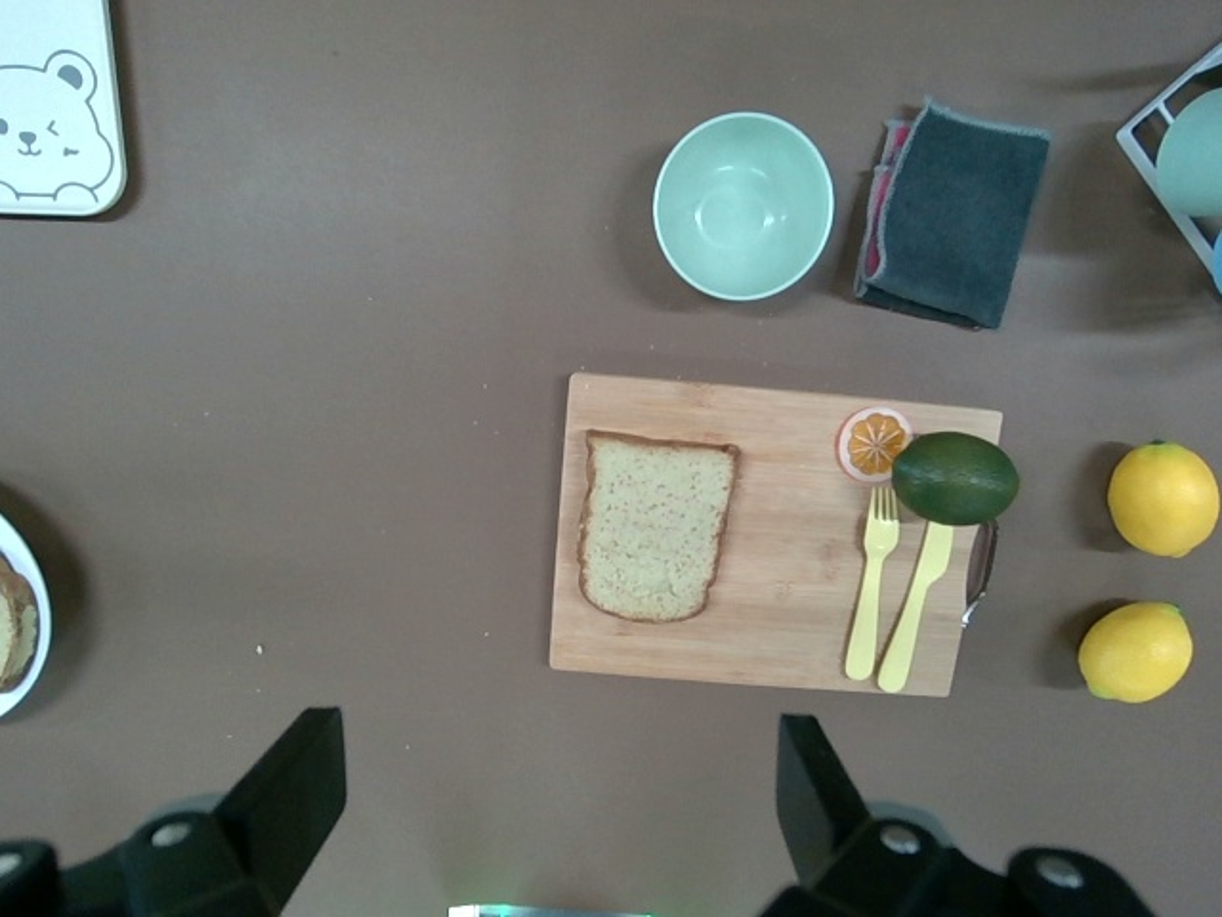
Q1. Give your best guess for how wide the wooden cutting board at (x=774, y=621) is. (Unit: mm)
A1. 236

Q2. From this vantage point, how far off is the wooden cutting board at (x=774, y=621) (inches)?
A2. 23.3

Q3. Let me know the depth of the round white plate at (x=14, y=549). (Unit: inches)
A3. 22.1

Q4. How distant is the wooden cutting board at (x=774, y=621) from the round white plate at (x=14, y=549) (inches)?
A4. 23.3

